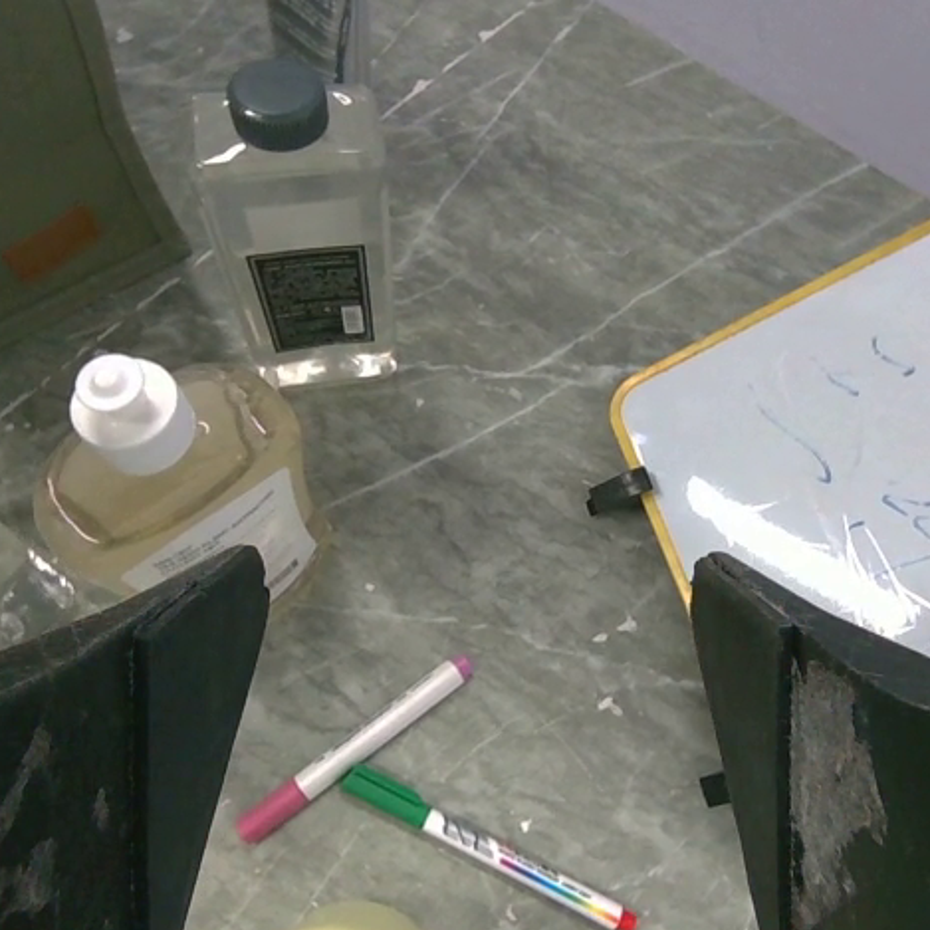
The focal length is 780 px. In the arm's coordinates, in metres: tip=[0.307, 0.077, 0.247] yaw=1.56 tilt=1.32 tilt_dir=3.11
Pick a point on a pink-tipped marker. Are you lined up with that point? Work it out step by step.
Pink-tipped marker: pixel (451, 675)
Going straight down, the gripper lands at: (456, 719)
Gap right in the image ≈ -0.003 m
Gap up in the image ≈ 0.019 m
Image right, in the arm's axes = (cos(yaw), sin(yaw)) = (cos(1.56), sin(1.56)) = (0.011, 1.000)
Image up, in the arm's axes = (-sin(yaw), cos(yaw)) = (-1.000, 0.011)
Move = gap right * image right + gap up * image up = -0.003 * (0.011, 1.000) + 0.019 * (-1.000, 0.011) = (-0.019, -0.003) m
New position = tip + move = (0.307, 0.077) + (-0.019, -0.003) = (0.288, 0.074) m
Length of the move = sqrt((-0.019)^2 + (-0.003)^2) = 0.019 m
Lined up (within 0.02 m)? 0.019 < 0.02, so yes
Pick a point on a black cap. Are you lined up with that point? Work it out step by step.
Black cap: pixel (280, 110)
Going straight down, the gripper lands at: (456, 719)
Gap right in the image ≈ -0.075 m
Gap up in the image ≈ 0.185 m
Image right, in the arm's axes = (cos(yaw), sin(yaw)) = (cos(1.56), sin(1.56)) = (0.011, 1.000)
Image up, in the arm's axes = (-sin(yaw), cos(yaw)) = (-1.000, 0.011)
Move = gap right * image right + gap up * image up = -0.075 * (0.011, 1.000) + 0.185 * (-1.000, 0.011) = (-0.186, -0.073) m
New position = tip + move = (0.307, 0.077) + (-0.186, -0.073) = (0.121, 0.004) m
Length of the move = sqrt((-0.186)^2 + (-0.073)^2) = 0.200 m
Lined up (within 0.02 m)? 0.200 >= 0.02, so no
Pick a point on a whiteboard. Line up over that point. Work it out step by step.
Whiteboard: pixel (901, 441)
Going straight down, the gripper lands at: (456, 719)
Gap right in the image ≈ 0.193 m
Gap up in the image ≈ 0.113 m
Image right, in the arm's axes = (cos(yaw), sin(yaw)) = (cos(1.56), sin(1.56)) = (0.011, 1.000)
Image up, in the arm's axes = (-sin(yaw), cos(yaw)) = (-1.000, 0.011)
Move = gap right * image right + gap up * image up = 0.193 * (0.011, 1.000) + 0.113 * (-1.000, 0.011) = (-0.111, 0.194) m
New position = tip + move = (0.307, 0.077) + (-0.111, 0.194) = (0.196, 0.271) m
Length of the move = sqrt((-0.111)^2 + 0.194^2) = 0.224 m
Lined up to begin with (within 0.02 m)? 0.224 >= 0.02, so no
